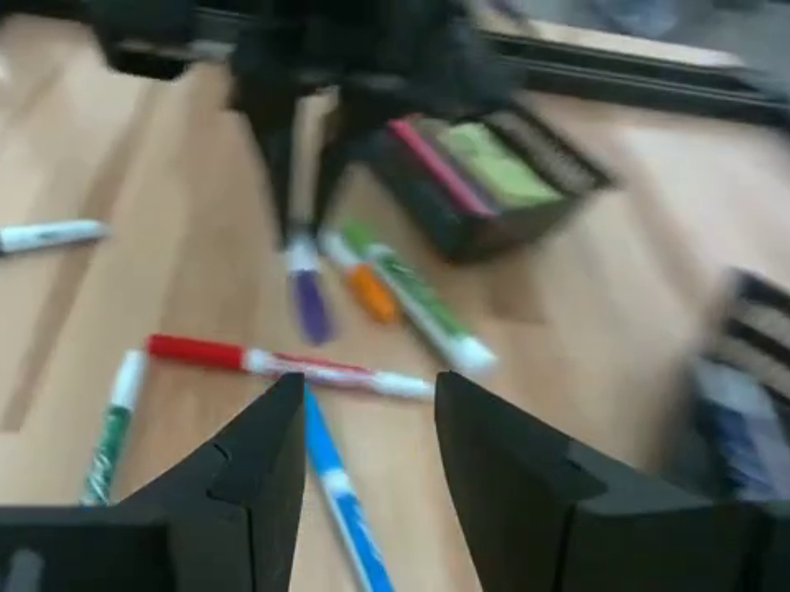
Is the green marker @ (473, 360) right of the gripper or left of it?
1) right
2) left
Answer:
1) right
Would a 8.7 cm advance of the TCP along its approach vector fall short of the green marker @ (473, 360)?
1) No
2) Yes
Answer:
2) Yes
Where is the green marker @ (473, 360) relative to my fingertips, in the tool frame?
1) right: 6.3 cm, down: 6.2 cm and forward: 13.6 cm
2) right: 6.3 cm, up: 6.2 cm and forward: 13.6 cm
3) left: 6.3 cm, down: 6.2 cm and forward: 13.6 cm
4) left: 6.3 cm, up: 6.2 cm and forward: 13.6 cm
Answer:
1) right: 6.3 cm, down: 6.2 cm and forward: 13.6 cm
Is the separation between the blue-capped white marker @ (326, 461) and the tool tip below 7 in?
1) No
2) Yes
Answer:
2) Yes
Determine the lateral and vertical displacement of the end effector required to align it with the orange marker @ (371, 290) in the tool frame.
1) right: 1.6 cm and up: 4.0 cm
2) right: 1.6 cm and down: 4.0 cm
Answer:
2) right: 1.6 cm and down: 4.0 cm
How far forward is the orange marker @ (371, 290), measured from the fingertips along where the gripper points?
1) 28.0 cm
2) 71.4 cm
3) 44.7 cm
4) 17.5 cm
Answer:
4) 17.5 cm
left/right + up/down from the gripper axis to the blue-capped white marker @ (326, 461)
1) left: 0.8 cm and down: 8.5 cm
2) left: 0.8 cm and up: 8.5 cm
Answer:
1) left: 0.8 cm and down: 8.5 cm
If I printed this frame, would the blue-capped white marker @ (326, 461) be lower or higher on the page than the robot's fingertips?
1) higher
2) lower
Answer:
2) lower
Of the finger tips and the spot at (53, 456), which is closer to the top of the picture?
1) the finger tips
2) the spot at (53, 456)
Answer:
1) the finger tips
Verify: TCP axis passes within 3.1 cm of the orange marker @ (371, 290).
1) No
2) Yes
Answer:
1) No
